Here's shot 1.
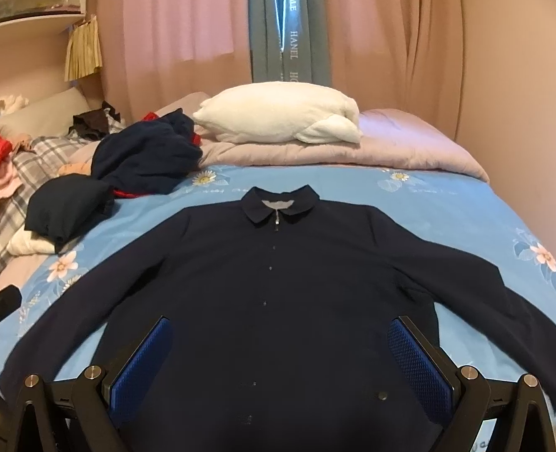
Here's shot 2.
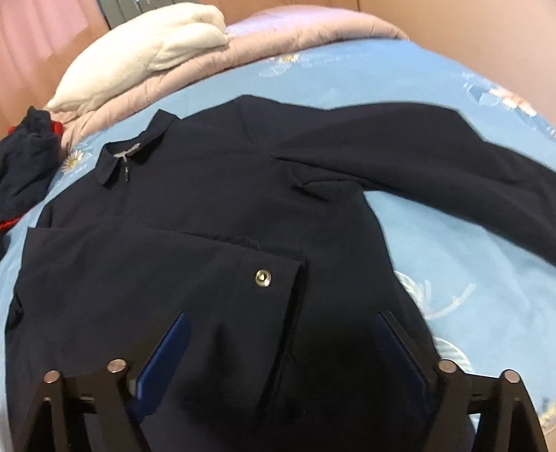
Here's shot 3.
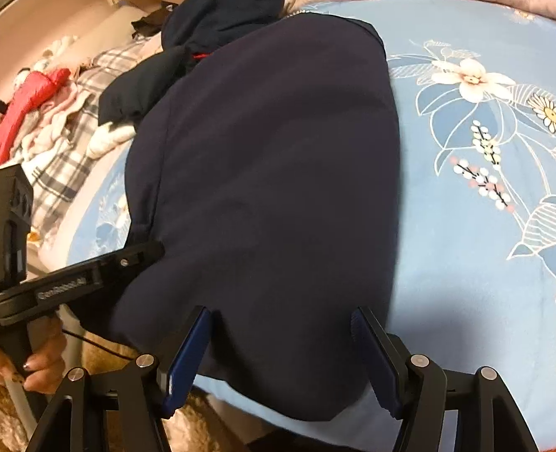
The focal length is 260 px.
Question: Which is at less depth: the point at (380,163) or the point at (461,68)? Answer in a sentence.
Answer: That's the point at (380,163).

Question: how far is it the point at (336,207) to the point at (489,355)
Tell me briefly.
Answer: Approximately 12.8 centimetres.

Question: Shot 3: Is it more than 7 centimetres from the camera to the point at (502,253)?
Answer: yes

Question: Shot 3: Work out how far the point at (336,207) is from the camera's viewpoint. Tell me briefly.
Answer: Looks like 13.3 centimetres.

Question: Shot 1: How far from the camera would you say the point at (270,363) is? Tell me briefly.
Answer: Roughly 27.8 centimetres from the viewpoint.

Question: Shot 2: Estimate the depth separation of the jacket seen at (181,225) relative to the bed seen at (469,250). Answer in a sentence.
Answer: I'd say 7.3 centimetres.

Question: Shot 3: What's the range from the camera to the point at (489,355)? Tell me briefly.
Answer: Close to 9.6 centimetres.

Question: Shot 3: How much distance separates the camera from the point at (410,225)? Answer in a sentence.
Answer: It's roughly 15.5 centimetres from the lens.

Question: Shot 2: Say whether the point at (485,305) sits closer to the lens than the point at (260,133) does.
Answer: yes

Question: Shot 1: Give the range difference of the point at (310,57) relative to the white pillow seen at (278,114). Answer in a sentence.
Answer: The point at (310,57) is 45.4 centimetres farther back.

